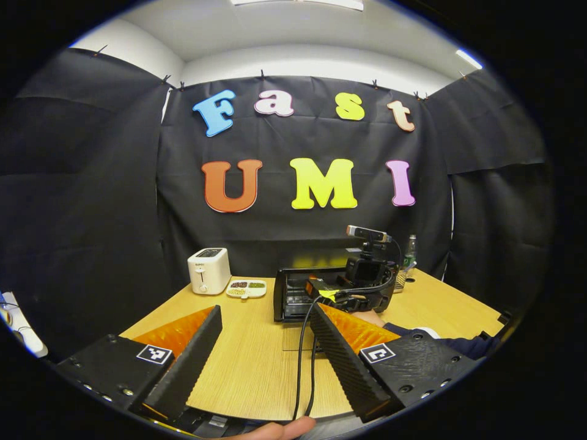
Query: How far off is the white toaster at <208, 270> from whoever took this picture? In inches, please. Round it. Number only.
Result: 23
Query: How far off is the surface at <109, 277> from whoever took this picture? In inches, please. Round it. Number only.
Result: 20
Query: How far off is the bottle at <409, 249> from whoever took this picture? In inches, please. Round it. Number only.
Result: 29
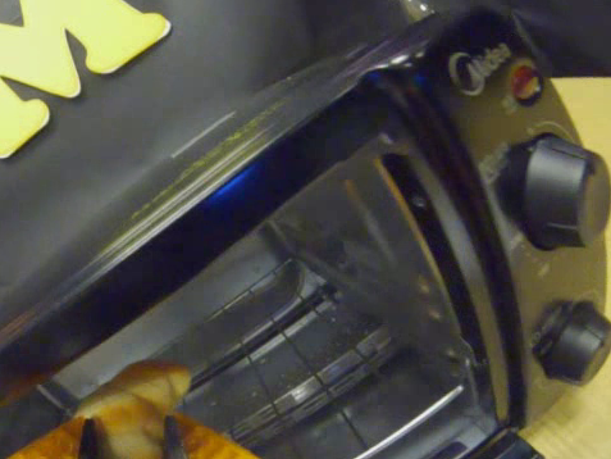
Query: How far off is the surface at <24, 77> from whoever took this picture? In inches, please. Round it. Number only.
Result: 19
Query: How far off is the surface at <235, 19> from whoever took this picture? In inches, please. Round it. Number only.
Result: 23
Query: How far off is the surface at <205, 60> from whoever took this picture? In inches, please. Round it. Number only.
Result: 23
